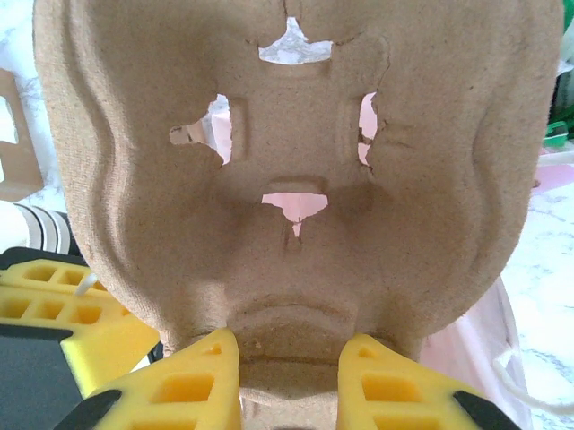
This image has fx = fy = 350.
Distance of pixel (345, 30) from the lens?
Pixel (345, 30) sits about 8.5 centimeters away.
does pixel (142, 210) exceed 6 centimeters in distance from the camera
Yep.
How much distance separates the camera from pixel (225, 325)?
9.2 centimeters.
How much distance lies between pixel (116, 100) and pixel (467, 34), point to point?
I get 7.2 centimeters.
